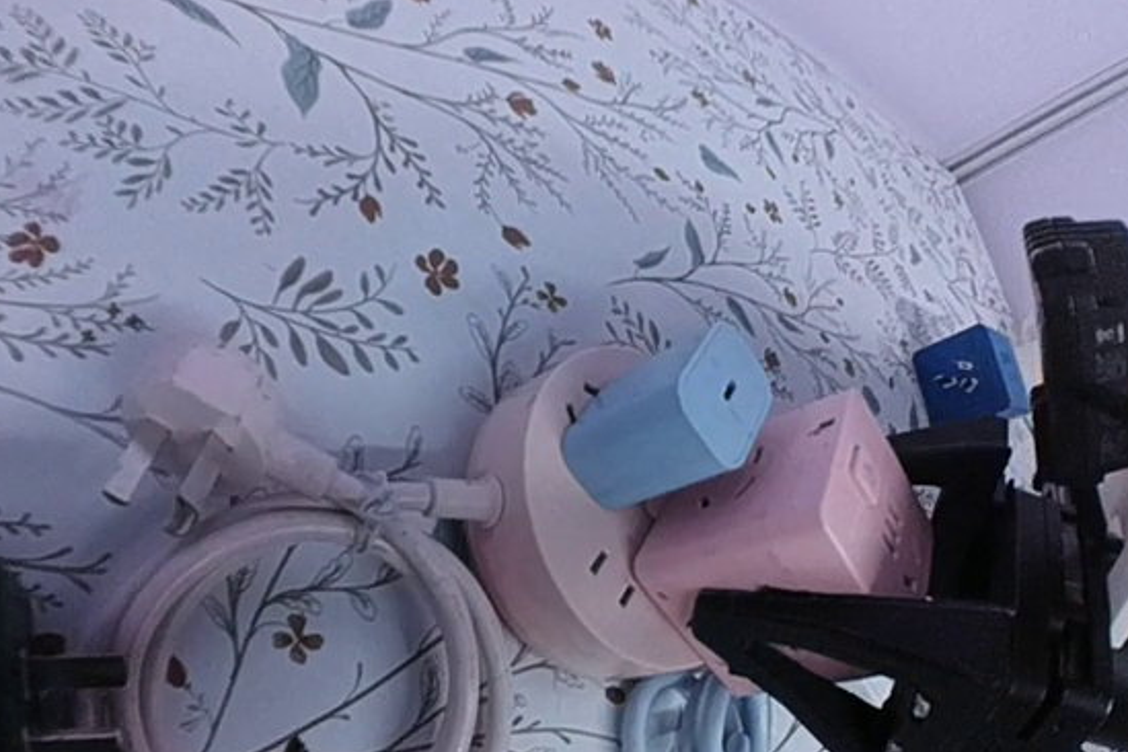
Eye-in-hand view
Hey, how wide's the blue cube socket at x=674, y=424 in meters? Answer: 0.033
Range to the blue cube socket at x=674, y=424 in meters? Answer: 0.161
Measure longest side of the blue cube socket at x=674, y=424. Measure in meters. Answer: 0.057
